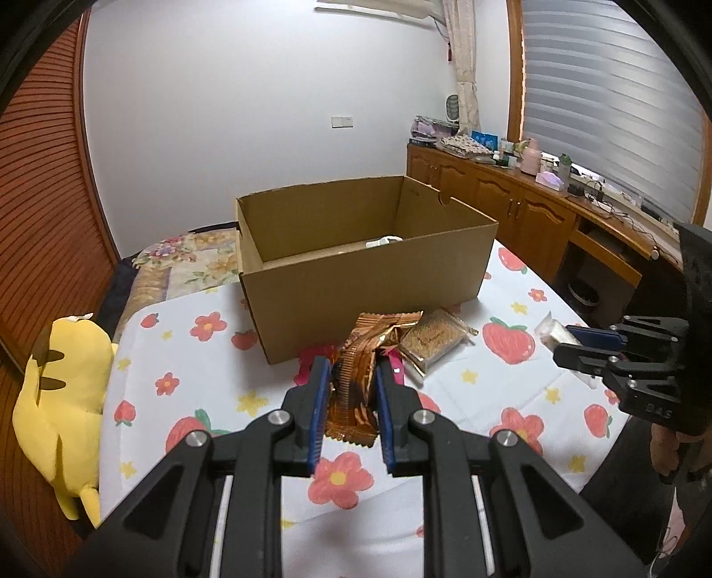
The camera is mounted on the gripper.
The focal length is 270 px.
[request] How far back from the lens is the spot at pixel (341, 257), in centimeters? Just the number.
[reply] 23.7
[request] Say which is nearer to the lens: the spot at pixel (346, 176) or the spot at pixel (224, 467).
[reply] spot at pixel (224, 467)
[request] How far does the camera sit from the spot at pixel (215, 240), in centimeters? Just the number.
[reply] 112.1
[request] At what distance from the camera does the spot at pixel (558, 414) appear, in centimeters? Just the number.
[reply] 21.7
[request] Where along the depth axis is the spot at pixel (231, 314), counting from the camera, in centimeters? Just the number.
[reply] 35.5
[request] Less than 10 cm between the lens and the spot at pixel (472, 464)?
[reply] yes
